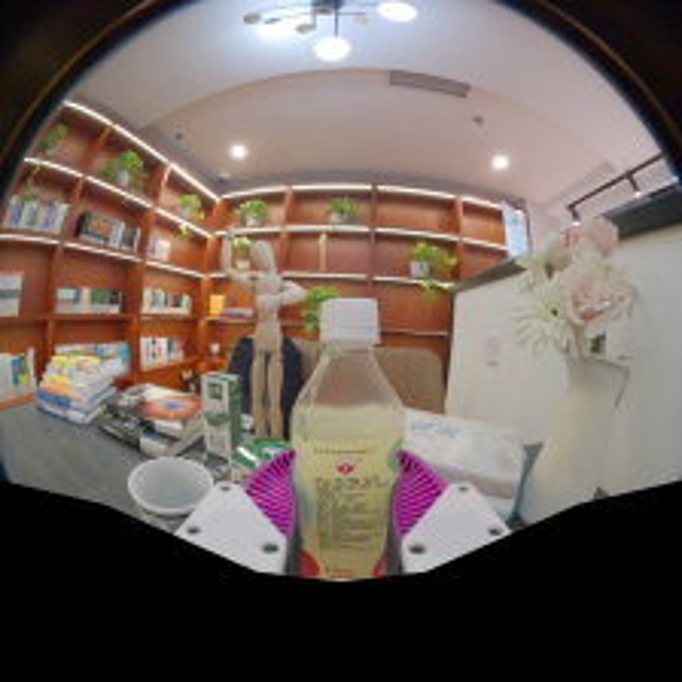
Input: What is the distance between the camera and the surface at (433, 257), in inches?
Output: 82.0 in
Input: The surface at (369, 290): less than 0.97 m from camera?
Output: no
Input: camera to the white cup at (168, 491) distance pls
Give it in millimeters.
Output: 167 mm
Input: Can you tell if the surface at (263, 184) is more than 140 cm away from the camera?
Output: yes
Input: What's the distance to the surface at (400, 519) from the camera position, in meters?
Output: 0.076 m
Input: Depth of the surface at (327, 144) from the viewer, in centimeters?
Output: 177.0 cm
